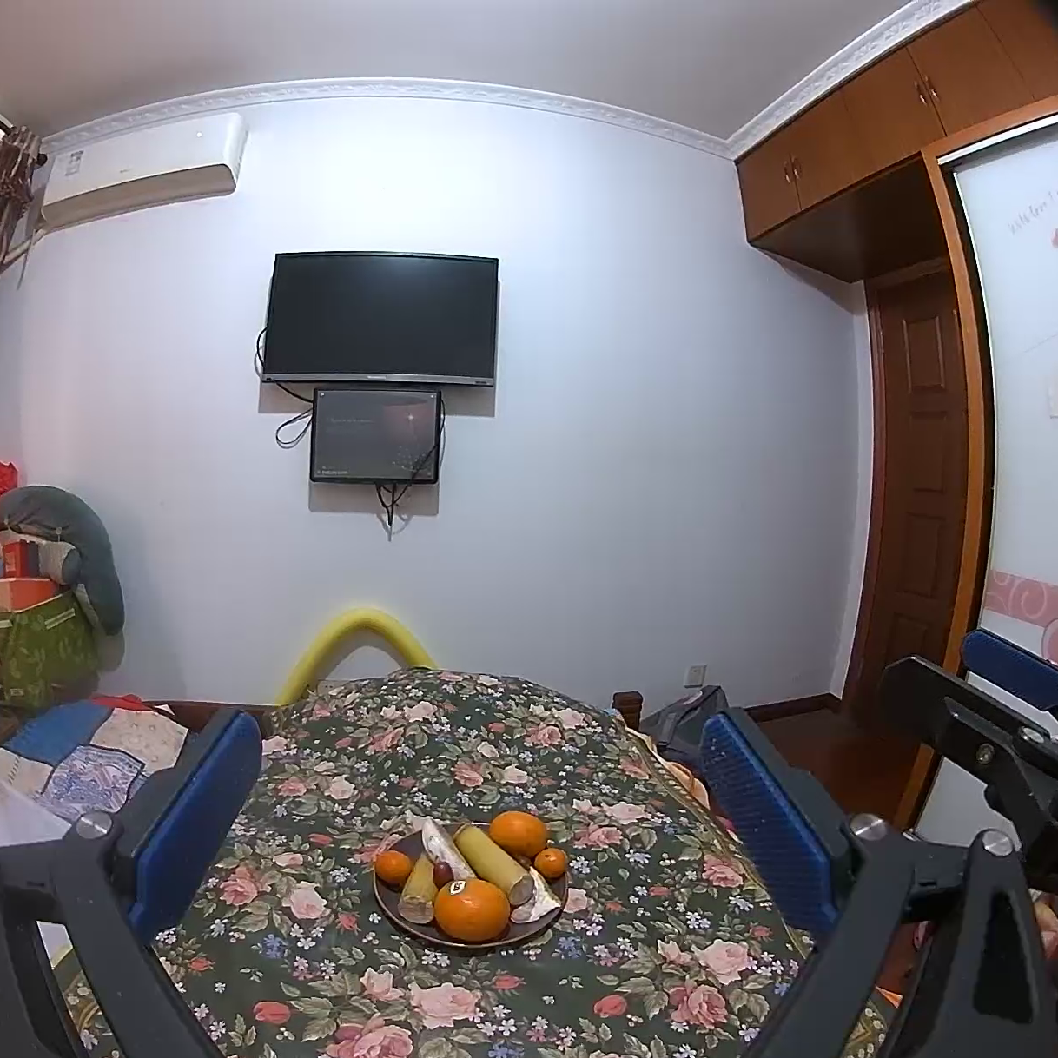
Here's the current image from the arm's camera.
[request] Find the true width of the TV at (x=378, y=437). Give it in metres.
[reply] Just about 0.39 metres.
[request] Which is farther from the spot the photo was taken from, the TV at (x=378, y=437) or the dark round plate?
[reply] I think the TV.
